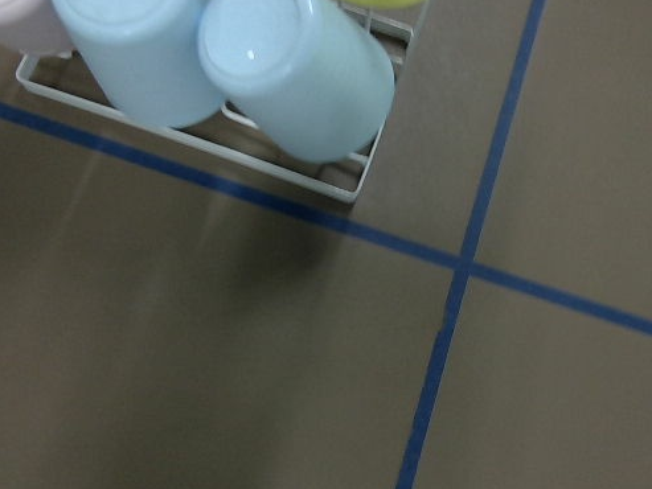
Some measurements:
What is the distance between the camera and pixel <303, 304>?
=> 385 millimetres
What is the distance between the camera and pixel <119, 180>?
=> 393 millimetres
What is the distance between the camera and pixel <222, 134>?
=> 400 millimetres
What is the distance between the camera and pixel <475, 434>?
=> 377 millimetres
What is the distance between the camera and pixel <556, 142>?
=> 421 millimetres
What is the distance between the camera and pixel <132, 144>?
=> 398 millimetres
